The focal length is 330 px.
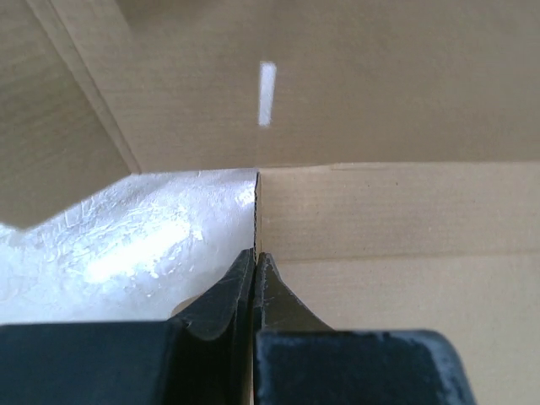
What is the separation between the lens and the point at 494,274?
0.179 metres

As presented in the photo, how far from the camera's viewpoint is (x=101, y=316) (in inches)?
6.59

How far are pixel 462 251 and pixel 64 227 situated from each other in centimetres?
21.3

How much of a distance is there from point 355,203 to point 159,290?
11.1 centimetres

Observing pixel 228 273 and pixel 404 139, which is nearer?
pixel 228 273

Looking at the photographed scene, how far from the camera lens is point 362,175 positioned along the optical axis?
172mm

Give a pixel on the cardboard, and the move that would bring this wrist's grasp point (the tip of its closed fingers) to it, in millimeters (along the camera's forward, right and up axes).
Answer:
(396, 211), offset (27, 73, 21)

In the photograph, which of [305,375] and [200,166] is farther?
[200,166]

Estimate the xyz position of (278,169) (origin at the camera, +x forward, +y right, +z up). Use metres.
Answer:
(0.169, 0.001, 0.018)

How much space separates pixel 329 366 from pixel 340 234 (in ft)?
0.480

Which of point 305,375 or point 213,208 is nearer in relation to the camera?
point 305,375

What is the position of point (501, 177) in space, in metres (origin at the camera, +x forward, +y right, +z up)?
(0.176, 0.123, 0.015)

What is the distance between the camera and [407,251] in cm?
17.7

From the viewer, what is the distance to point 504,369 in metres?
0.178

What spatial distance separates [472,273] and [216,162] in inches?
5.91

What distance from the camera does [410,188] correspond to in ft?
0.572

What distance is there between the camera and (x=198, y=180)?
17.5cm

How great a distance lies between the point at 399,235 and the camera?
0.176m
